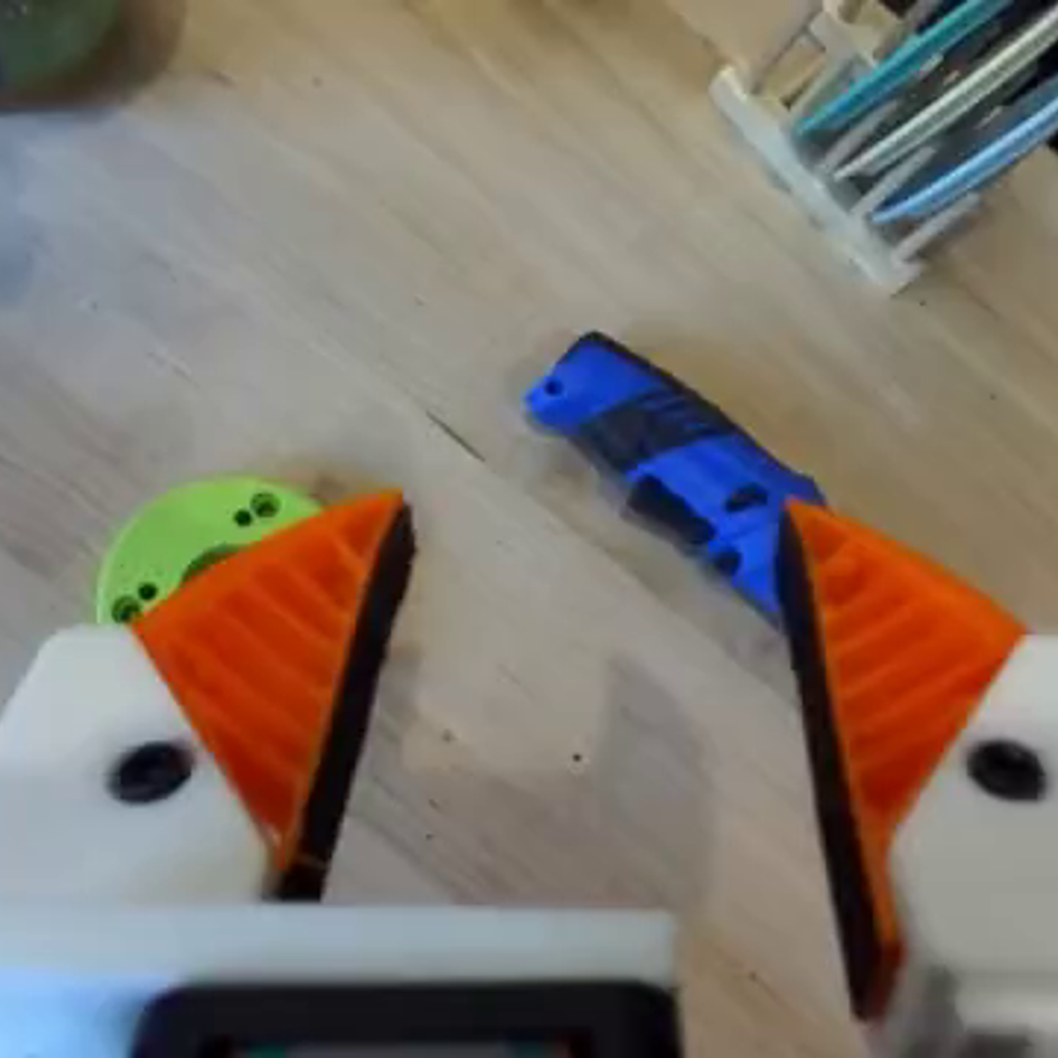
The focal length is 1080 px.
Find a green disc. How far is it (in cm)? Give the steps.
Position in the image: (213, 515)
Endpoints: (97, 586), (275, 483)
Span in the image = sqrt((275 - 97)^2 + (586 - 483)^2) = 206 px
True span: about 6.8 cm
Distance from the camera = focal length * true span / span in the image = 1080 * 6.8 / 206 = 35.7 cm
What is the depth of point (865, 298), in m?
0.486
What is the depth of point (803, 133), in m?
0.465
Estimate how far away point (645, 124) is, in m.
0.479
